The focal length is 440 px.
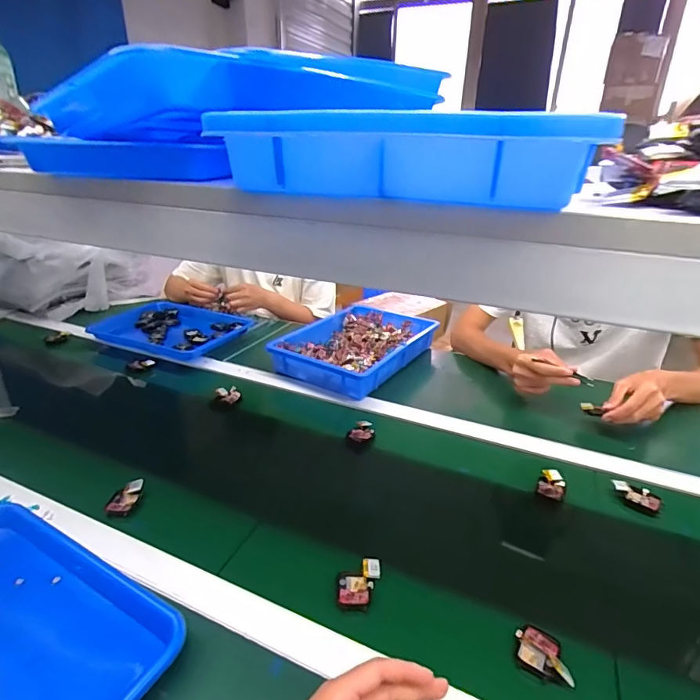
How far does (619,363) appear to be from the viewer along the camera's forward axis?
0.954 m

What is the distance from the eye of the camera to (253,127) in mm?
240

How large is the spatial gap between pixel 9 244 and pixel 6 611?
0.964 m

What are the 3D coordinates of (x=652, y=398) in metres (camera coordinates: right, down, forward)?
(0.488, 0.079, 0.717)

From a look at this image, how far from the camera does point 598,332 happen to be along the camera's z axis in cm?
97.8

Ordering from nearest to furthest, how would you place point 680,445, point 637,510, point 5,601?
point 5,601, point 637,510, point 680,445

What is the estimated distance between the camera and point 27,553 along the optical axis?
0.513 m

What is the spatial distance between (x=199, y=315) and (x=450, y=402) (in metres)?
0.660

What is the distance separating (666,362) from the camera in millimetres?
1010

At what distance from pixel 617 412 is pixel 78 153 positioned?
2.620 feet

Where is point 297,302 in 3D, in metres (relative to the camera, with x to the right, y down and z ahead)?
(-0.148, -0.134, 1.260)

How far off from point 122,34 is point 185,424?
5.274ft

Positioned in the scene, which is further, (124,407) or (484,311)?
(124,407)

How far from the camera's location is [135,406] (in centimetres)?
140.1

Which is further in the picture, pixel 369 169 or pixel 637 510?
pixel 637 510

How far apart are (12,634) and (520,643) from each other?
495 millimetres

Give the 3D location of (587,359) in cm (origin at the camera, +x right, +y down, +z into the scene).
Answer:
(52.9, 2.0, 99.0)

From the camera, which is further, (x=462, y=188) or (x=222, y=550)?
(x=222, y=550)

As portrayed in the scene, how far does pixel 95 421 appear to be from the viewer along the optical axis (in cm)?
129.5

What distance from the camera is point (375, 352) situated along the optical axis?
35.96 inches

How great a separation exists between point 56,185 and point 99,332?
2.445 feet

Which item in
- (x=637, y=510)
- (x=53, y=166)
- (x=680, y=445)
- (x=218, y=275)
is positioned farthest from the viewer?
(x=218, y=275)

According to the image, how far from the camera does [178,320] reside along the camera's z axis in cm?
111.1
